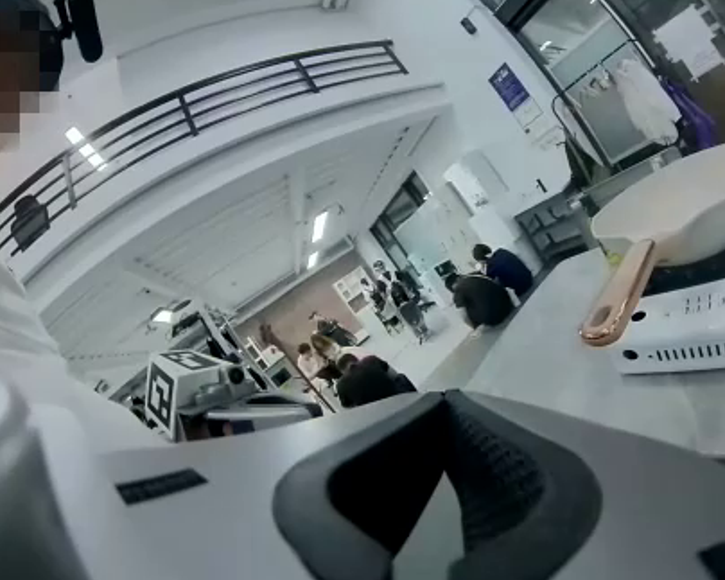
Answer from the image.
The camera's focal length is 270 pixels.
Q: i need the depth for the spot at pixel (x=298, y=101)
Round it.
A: 228 cm
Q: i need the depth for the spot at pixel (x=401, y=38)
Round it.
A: 270 cm
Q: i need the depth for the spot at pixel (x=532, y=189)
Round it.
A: 248 cm
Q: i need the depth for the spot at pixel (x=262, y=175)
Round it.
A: 236 cm
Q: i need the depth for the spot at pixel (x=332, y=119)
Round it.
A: 238 cm
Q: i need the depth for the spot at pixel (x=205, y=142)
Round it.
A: 205 cm
